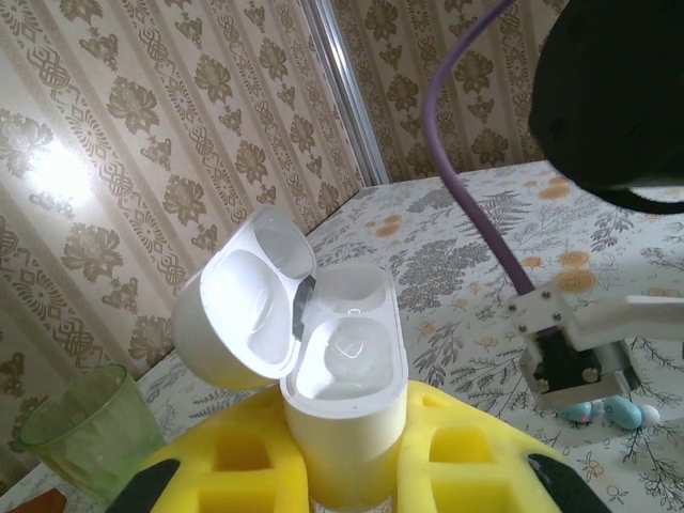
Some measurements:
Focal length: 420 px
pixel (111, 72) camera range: 52 centimeters
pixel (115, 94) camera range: 52 centimeters
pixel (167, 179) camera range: 57 centimeters
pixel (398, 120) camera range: 84 centimeters
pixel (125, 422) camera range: 32 centimeters
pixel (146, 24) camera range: 55 centimeters
